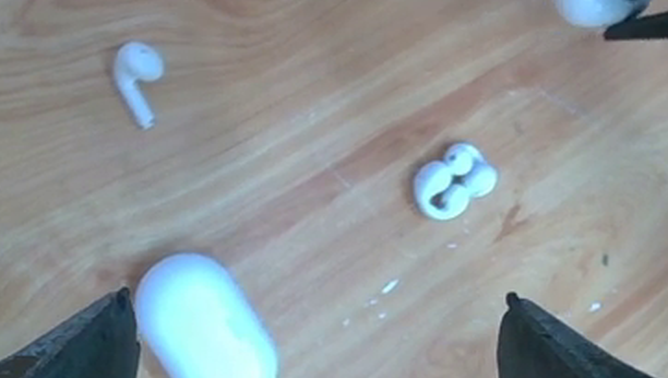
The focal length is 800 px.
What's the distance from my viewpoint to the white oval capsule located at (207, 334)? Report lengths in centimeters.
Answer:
29.1cm
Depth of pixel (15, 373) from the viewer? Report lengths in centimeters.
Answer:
10.1cm
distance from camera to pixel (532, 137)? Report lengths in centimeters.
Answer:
40.0cm
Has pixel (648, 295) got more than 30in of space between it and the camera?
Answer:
no
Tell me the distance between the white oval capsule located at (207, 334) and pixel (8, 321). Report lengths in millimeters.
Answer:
71mm
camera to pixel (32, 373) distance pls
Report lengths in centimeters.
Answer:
10.1cm
